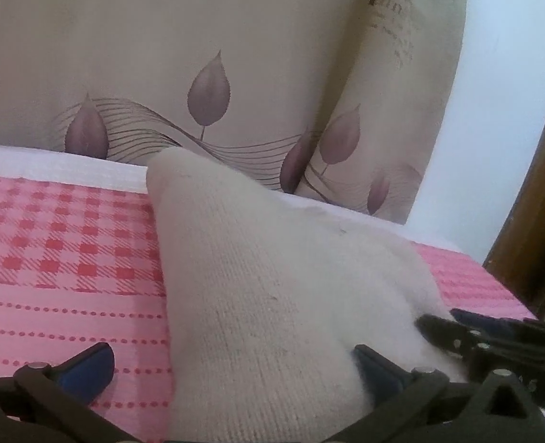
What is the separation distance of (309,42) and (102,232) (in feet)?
1.146

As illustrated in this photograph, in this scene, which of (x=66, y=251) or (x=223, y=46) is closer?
(x=66, y=251)

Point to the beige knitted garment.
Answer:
[266,287]

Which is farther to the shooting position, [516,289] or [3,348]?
[516,289]

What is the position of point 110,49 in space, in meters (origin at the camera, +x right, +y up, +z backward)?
(-0.177, 0.202, -0.343)

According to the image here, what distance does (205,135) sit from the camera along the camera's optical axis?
17.29 inches

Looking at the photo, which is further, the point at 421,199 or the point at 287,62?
the point at 421,199

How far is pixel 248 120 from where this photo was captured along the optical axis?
45.0cm

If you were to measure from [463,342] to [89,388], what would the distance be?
6.69 inches

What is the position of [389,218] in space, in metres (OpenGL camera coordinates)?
(0.210, 0.009, -0.619)

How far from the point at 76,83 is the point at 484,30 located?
667mm

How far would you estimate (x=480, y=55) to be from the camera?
528mm

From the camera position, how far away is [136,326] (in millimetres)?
178

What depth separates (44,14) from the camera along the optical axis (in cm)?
27.8

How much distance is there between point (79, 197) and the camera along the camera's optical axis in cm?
28.2

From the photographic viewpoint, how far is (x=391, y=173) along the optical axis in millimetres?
569

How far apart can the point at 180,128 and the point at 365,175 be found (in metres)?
0.273

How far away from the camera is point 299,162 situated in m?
0.502
